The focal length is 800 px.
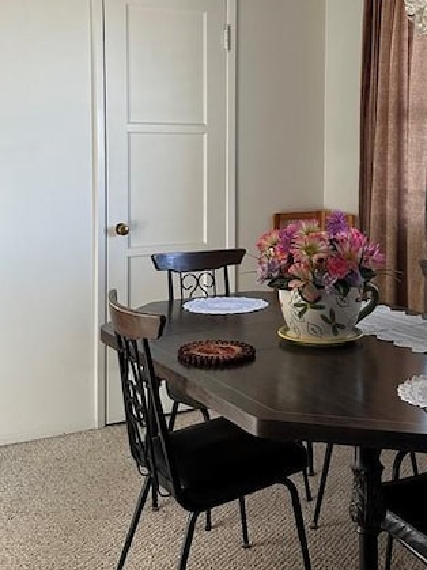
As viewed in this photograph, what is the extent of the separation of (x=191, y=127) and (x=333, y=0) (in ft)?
3.57

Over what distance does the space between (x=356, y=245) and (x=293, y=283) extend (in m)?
0.23

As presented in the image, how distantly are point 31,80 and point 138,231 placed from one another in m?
0.89

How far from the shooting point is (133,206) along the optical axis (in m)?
3.99

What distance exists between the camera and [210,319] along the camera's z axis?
2930 mm

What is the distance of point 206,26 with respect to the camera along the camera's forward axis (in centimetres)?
400

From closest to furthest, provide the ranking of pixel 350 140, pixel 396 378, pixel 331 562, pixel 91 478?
1. pixel 396 378
2. pixel 331 562
3. pixel 91 478
4. pixel 350 140

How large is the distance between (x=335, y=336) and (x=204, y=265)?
3.26 ft

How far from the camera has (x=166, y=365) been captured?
95.1 inches

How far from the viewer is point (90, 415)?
160 inches

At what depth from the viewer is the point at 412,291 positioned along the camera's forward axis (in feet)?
12.1

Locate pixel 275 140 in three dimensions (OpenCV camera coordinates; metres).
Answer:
(0.34, -0.79, 4.29)

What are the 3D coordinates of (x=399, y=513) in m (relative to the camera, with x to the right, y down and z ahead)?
(0.48, 0.58, 2.11)

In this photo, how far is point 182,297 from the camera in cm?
350

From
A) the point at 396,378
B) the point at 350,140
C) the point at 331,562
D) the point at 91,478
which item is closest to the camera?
the point at 396,378

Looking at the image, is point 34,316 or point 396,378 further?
point 34,316

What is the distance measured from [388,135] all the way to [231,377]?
6.36 ft

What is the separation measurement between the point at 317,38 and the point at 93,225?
163cm

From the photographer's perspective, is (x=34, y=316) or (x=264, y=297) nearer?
(x=264, y=297)

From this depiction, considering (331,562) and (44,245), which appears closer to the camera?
(331,562)

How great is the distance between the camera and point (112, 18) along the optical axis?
3767 millimetres

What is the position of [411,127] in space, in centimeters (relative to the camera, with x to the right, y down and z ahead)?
(92, -73, 359)

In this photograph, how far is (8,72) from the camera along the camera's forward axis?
11.9ft
